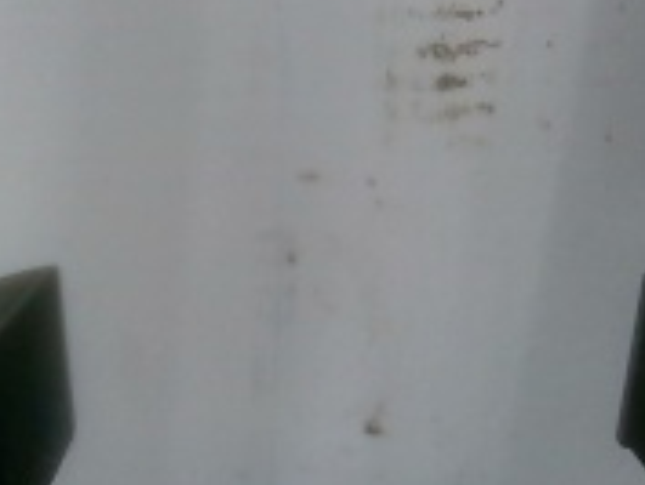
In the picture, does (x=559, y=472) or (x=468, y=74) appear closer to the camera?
(x=468, y=74)

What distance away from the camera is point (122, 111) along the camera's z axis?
0.299 m

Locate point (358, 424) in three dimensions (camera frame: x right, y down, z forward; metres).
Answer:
(0.014, 0.073, 0.312)

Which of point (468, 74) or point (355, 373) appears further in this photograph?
point (355, 373)

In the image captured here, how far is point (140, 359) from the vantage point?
0.315 metres

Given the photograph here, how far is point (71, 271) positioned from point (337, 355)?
0.112 m

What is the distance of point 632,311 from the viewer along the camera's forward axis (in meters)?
0.297

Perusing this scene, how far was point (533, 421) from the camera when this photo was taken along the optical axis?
307 millimetres

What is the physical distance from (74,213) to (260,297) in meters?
0.081

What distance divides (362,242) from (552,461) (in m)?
0.113

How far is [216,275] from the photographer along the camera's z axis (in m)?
0.307

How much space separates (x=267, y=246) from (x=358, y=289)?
0.039 m

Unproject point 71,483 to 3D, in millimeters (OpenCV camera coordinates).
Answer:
(-108, 104, 327)

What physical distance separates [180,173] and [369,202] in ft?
0.239

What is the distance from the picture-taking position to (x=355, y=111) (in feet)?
0.959

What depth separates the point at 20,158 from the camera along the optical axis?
0.305 m

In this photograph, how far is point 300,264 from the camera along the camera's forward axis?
303 millimetres

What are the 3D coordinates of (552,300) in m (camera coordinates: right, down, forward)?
(0.085, 0.022, 0.299)

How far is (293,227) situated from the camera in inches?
11.86

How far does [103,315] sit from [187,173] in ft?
0.223

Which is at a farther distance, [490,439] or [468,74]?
[490,439]
